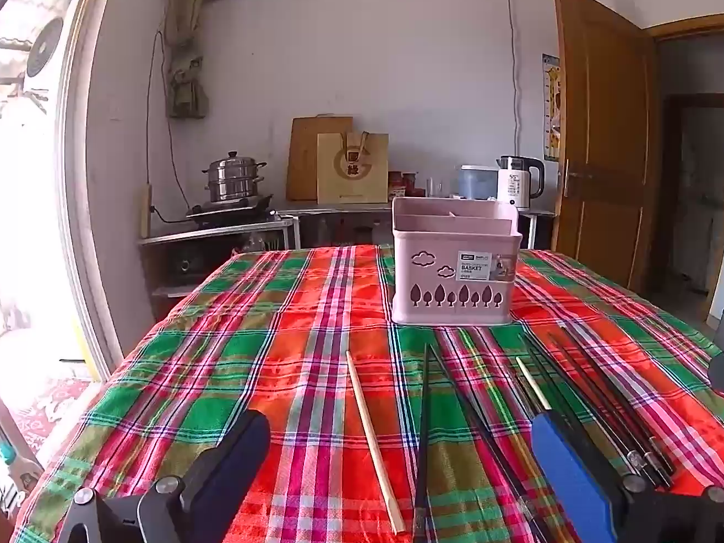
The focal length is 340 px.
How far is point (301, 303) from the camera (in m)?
0.440
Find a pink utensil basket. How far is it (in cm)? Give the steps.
Location: (456, 251)
Endpoints: (395, 260), (516, 264)
Size in the image = sqrt((516 - 395)^2 + (264 - 260)^2) = 121 px
True size ≈ 13.8 cm
Depth = focal length * true size / size in the image = 340 * 13.8 / 121 = 38.8 cm
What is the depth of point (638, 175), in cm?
138.5
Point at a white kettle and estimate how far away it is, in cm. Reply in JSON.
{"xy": [514, 176], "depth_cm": 126.9}
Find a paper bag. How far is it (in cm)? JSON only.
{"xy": [352, 161], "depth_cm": 133.3}
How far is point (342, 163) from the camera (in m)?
1.330
